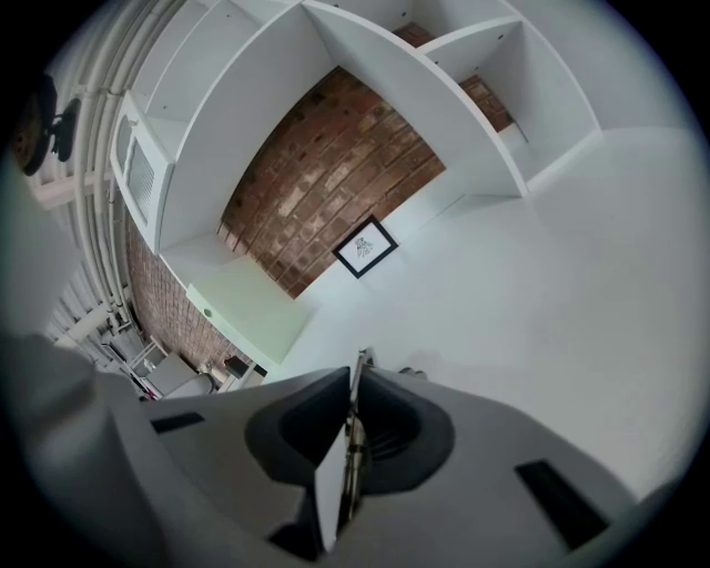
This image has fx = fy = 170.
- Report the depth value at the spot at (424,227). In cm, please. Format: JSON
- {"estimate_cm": 40.5}
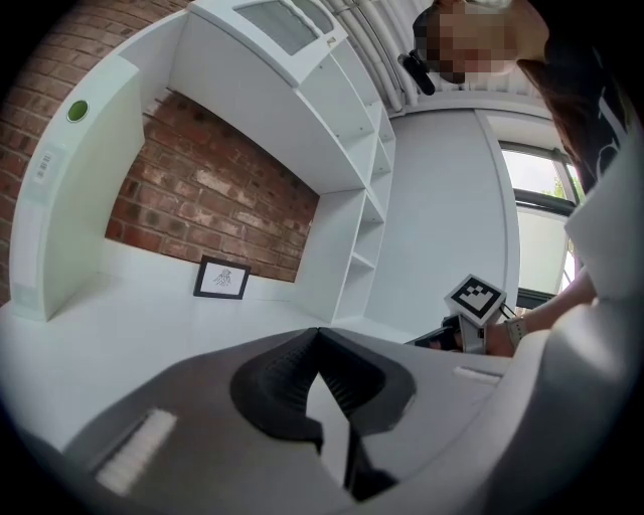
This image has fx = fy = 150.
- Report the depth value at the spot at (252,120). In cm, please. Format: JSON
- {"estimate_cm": 32.7}
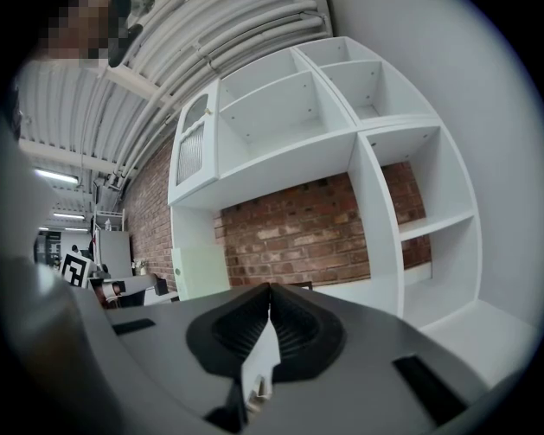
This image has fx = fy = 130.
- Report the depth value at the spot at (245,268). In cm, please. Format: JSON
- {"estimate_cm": 67.8}
